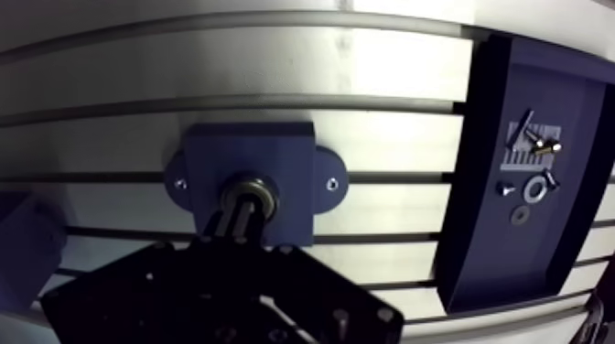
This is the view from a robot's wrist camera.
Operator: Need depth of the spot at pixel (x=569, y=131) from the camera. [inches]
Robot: Approx. 8.0 inches
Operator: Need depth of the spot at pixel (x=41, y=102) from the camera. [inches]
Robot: Approx. 7.7 inches
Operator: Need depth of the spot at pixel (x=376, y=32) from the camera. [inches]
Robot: Approx. 7.3 inches
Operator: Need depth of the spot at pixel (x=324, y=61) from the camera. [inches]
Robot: Approx. 7.6 inches
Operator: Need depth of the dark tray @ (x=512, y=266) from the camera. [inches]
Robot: Approx. 10.4 inches
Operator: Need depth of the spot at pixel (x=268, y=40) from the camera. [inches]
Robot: Approx. 7.3 inches
